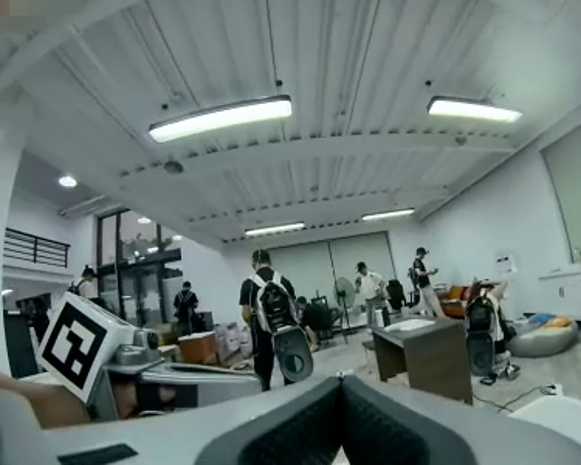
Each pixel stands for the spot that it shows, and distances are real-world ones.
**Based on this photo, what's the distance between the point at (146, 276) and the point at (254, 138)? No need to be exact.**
14 feet

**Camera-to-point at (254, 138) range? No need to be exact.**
9 feet

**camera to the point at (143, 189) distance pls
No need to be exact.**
10 feet

